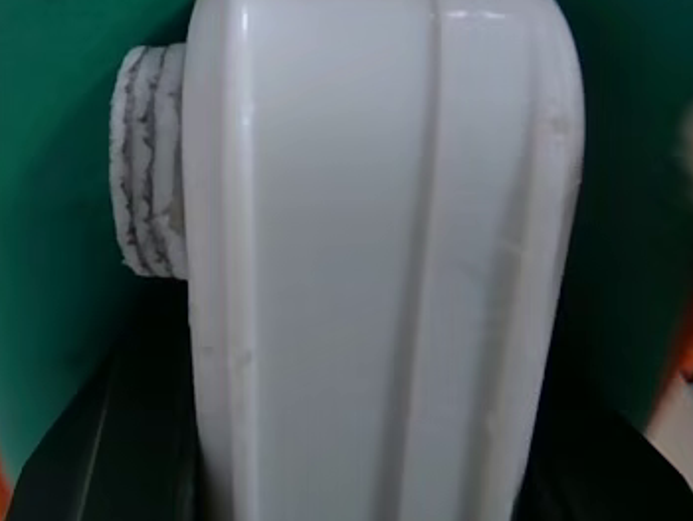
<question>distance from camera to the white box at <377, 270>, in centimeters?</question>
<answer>Approx. 6.0 cm.</answer>
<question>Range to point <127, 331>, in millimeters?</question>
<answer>Approx. 76 mm.</answer>
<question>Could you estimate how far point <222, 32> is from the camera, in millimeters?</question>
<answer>Approx. 60 mm.</answer>
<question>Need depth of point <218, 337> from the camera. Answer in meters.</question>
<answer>Approx. 0.060 m.</answer>
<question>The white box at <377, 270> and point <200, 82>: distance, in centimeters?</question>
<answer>Approx. 2.0 cm.</answer>
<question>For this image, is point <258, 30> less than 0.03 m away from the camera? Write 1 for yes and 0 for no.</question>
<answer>0</answer>
